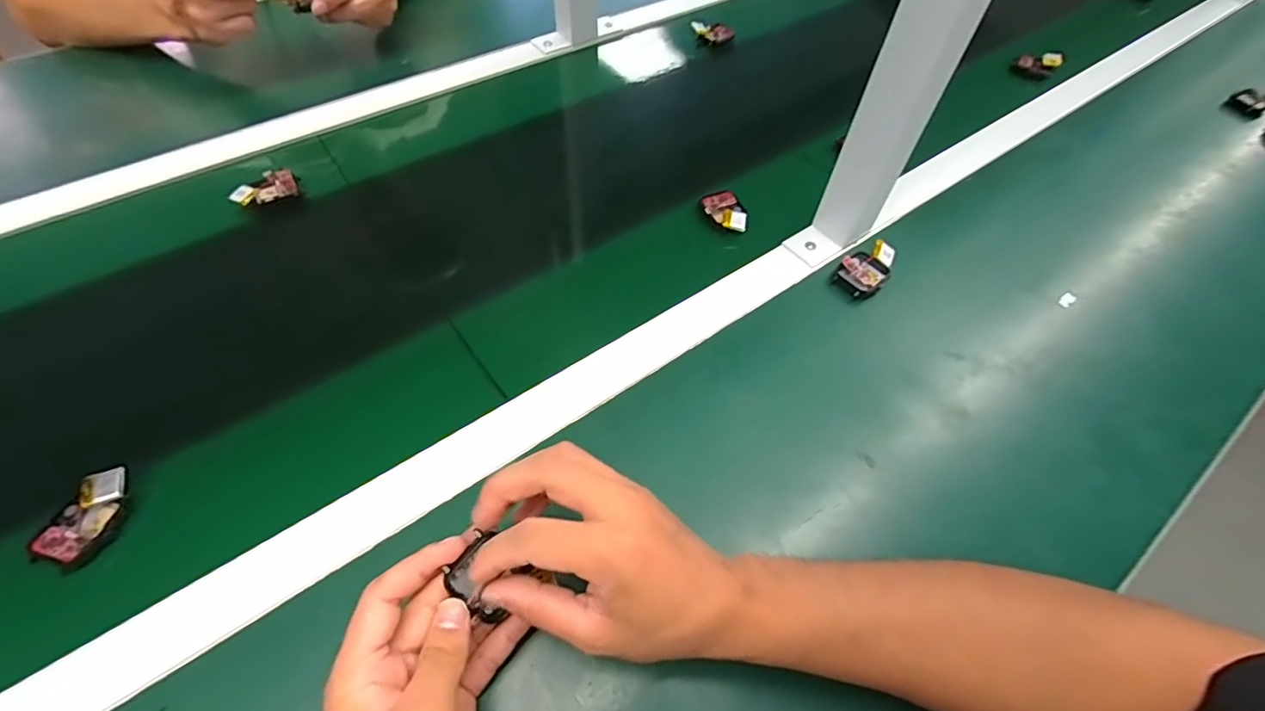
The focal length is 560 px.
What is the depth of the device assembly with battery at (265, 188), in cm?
51.3
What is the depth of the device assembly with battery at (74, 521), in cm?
34.2
